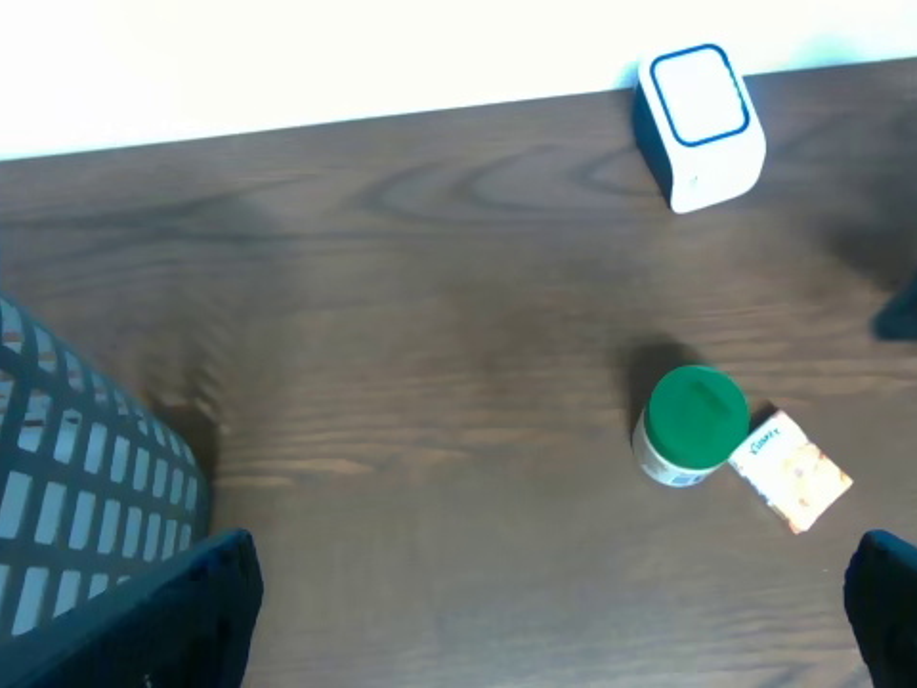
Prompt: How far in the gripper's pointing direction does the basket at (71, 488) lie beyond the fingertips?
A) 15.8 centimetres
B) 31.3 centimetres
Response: A)

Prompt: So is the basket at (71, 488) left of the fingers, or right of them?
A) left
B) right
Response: A)

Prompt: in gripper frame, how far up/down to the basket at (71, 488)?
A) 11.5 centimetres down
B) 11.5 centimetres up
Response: A)

